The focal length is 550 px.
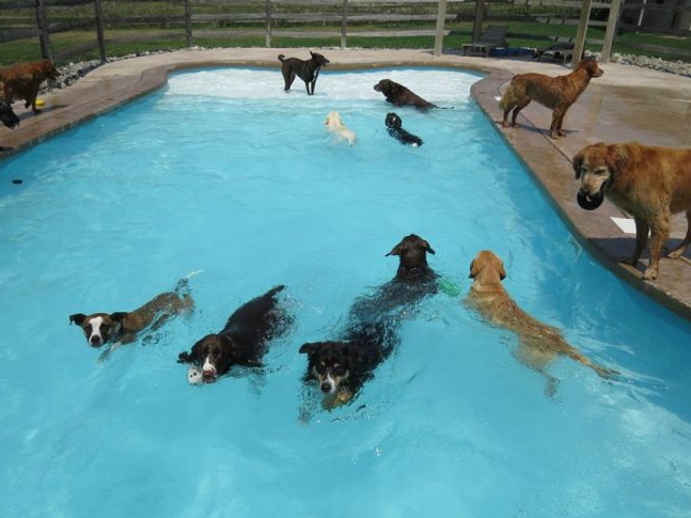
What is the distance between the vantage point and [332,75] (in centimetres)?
1609

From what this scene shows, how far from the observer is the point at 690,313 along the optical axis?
15.2ft

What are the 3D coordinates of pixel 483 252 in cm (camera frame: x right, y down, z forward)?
(134, -6, 541)

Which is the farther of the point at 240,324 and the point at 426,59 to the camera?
the point at 426,59

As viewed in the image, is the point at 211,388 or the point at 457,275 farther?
the point at 457,275

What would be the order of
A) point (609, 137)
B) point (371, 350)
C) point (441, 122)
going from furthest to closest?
point (441, 122), point (609, 137), point (371, 350)

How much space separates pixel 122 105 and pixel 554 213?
921cm

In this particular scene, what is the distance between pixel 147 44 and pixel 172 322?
2012 centimetres

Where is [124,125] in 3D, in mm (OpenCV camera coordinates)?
(-4658, -2808, 11310)

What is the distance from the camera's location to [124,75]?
47.6 ft

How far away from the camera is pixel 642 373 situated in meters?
4.87

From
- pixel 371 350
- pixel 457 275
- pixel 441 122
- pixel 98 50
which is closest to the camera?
pixel 371 350

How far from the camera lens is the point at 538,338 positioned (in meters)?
4.56

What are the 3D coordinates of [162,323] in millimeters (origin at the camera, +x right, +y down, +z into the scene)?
(-1776, 624, 5212)

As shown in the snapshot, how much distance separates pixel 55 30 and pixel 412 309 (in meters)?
13.0

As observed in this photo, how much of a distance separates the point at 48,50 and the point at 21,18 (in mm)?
10379

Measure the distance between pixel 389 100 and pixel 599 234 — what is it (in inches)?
315

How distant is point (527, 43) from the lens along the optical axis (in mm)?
23758

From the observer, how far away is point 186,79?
1540 cm

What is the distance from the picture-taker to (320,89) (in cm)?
1484

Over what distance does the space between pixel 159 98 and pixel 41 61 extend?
10.8 feet

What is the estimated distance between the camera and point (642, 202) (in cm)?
475
